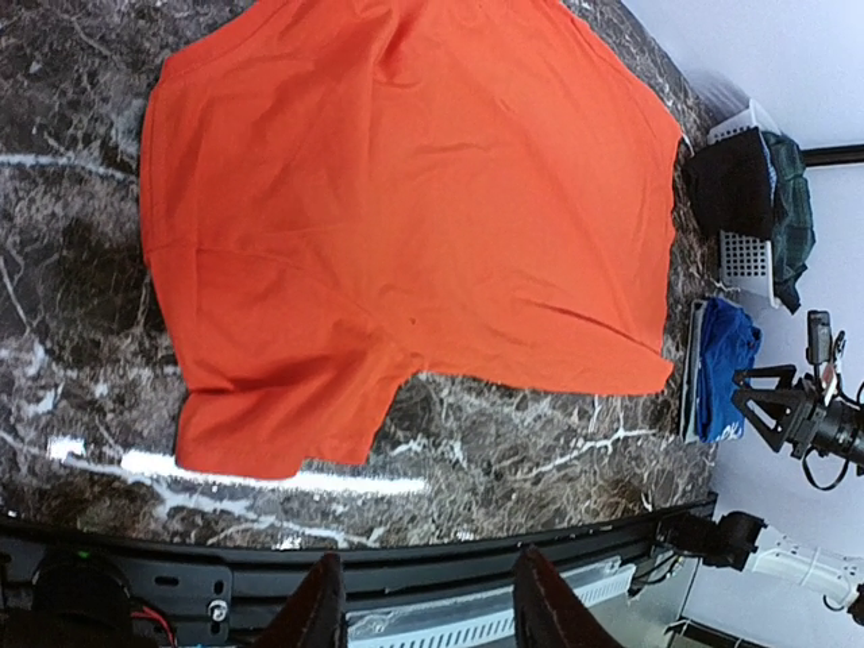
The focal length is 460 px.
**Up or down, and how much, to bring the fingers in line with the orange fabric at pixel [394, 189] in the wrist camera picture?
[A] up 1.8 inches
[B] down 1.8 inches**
[A] up 1.8 inches

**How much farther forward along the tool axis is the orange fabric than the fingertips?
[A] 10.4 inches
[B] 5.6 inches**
[A] 10.4 inches

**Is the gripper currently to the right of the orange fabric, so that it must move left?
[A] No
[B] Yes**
[B] Yes

